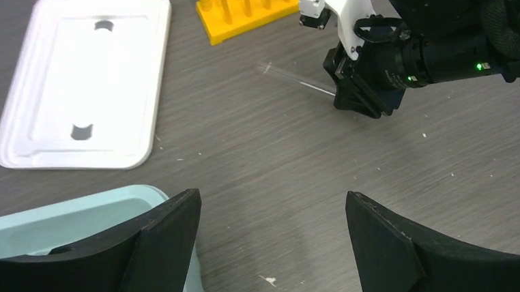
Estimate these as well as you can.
Please find the distance between the white lid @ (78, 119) and the gripper's fingertips. (Unit: cm) A rough figure will do. Answer: 40 cm
how far is the hand from the teal bin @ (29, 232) at the finger tips
(Unit: cm) A rough figure will do. Answer: 24 cm
